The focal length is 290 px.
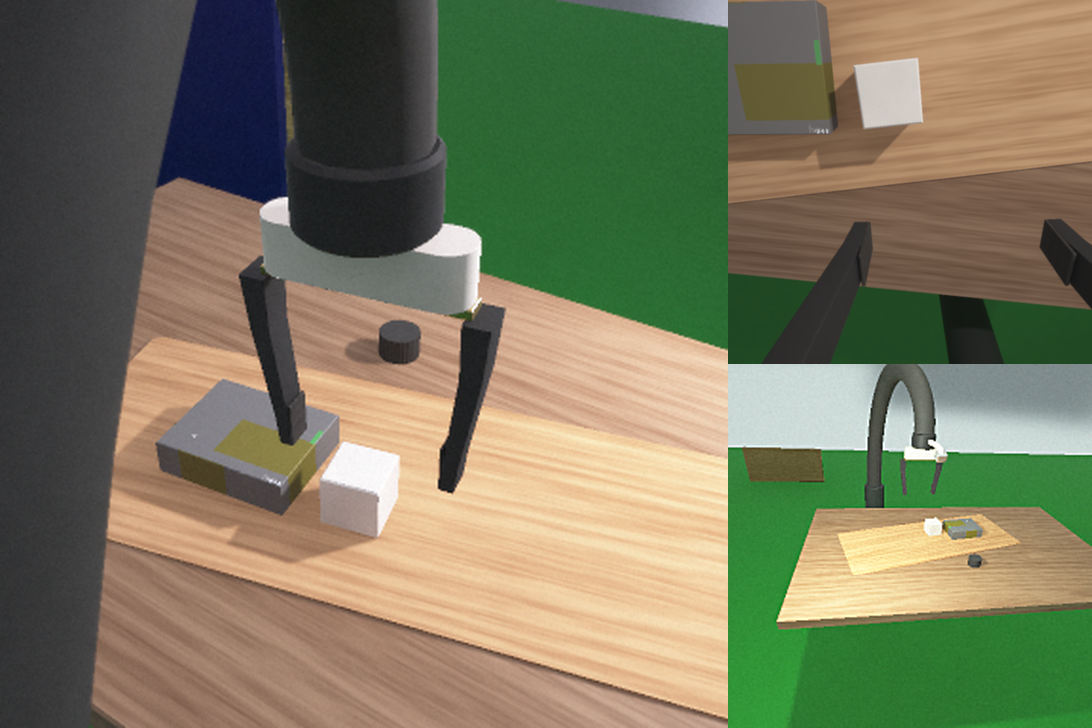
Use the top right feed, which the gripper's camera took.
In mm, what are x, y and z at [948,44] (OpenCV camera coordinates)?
(30, -108, 229)

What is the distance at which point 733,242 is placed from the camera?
0.301 metres

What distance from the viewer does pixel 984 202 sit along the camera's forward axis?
28.7 centimetres

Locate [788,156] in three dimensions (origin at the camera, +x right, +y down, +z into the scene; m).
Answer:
(-0.112, -0.024, 0.262)

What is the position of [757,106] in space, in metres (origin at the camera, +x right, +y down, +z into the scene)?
(-0.116, -0.057, 0.215)

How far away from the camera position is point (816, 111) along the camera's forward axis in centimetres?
21.8

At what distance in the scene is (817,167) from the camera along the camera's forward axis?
0.267 m

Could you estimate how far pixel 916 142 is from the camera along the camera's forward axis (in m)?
0.259

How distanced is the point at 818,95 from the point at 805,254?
0.580 feet

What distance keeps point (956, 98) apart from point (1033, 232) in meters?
0.161

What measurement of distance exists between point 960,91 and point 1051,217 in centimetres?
15.8

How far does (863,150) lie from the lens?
261mm

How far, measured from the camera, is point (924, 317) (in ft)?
4.442

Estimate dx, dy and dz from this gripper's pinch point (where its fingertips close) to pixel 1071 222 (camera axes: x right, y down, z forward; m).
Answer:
(0.138, 0.012, 0.140)

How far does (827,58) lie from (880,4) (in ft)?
0.187

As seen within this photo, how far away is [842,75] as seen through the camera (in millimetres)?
236

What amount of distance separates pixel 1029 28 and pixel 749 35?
0.206 metres

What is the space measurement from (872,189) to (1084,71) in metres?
0.206

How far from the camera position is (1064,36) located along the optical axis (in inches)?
9.00
